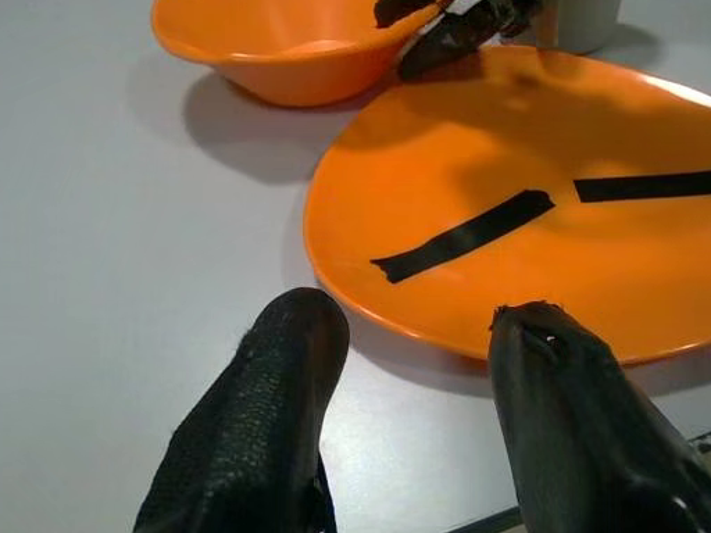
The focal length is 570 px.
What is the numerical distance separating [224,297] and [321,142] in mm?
126

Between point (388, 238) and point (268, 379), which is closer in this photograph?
point (268, 379)

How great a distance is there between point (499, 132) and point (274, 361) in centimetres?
27.7

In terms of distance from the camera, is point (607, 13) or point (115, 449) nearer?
point (115, 449)

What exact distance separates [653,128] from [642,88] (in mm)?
32

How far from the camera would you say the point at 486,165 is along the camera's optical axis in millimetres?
301

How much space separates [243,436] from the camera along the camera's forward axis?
6.1 centimetres

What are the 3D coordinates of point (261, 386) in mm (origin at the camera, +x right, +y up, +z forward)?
(-11, -14, 67)

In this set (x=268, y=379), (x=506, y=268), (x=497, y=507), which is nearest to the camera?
(x=268, y=379)

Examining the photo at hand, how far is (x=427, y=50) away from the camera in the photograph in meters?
0.322

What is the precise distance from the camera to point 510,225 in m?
0.271

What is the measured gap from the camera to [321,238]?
10.20 inches

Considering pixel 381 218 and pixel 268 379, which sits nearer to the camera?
pixel 268 379

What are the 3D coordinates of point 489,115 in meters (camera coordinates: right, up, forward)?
(0.077, 0.087, 0.326)

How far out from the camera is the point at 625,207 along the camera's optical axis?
0.269m

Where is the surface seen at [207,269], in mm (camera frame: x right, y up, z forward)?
(-74, -2, 285)

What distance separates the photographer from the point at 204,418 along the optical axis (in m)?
0.065

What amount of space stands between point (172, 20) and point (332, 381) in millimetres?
347

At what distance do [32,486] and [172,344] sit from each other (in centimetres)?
7.5

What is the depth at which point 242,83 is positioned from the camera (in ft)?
1.147

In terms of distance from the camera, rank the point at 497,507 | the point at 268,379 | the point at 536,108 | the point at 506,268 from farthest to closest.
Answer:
1. the point at 536,108
2. the point at 506,268
3. the point at 497,507
4. the point at 268,379

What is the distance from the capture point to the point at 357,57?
0.312 meters
